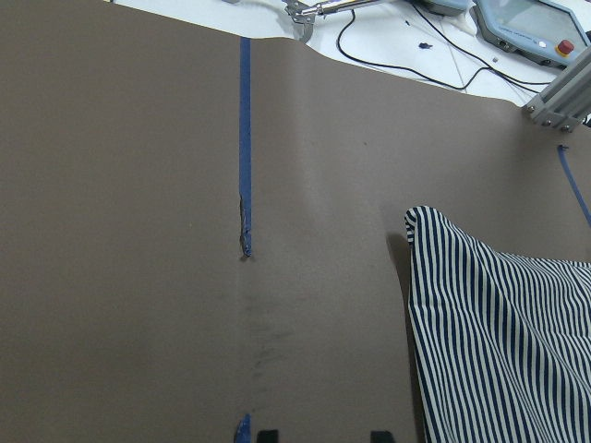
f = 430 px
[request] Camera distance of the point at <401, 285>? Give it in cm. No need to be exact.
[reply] The point at <401, 285> sits about 36 centimeters away.
